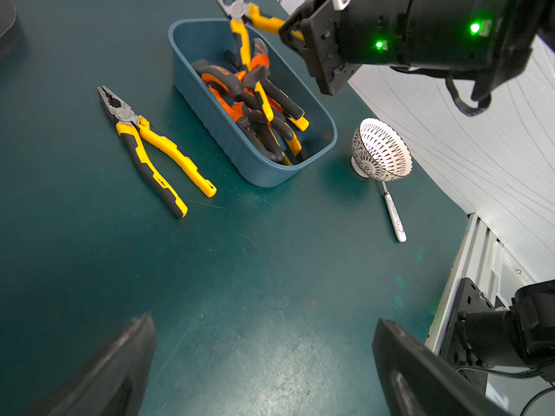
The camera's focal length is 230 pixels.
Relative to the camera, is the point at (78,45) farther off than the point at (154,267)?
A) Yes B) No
A)
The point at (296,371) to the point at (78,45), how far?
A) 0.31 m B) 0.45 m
B)
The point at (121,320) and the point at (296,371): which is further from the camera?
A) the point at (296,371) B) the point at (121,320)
A)
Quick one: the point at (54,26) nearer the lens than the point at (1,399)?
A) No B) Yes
A)
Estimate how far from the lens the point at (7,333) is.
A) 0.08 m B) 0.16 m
B)
